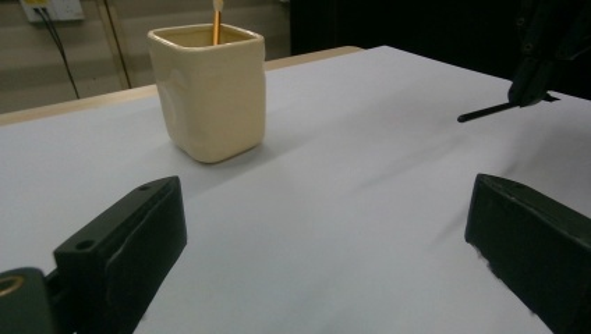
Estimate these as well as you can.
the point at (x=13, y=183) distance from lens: 0.259 meters
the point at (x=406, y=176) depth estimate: 0.293 meters
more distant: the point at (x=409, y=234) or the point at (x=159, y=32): the point at (x=159, y=32)
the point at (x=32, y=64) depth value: 1.093 meters
